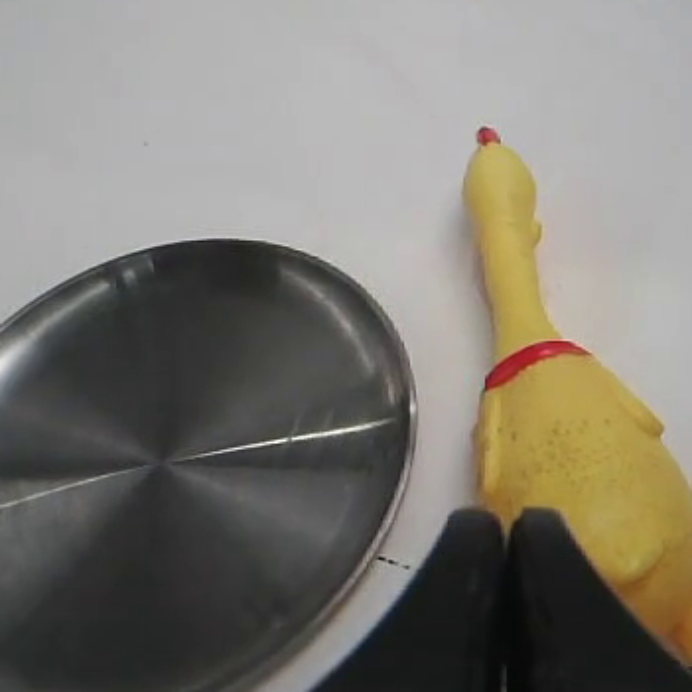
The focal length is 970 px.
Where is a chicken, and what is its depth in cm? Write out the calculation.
Location: (574, 442)
Opposite edges: (482, 502), (653, 412)
Apparent size = sqrt((653 - 482)^2 + (502 - 412)^2) = 193 px
True size: about 7.9 cm
Distance from the camera = focal length * true size / apparent size = 970 * 7.9 / 193 = 39.7 cm
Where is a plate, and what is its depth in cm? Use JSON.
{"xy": [138, 480], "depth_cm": 47.6}
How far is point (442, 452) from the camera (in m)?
0.46
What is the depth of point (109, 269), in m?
0.55
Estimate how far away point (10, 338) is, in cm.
52.8
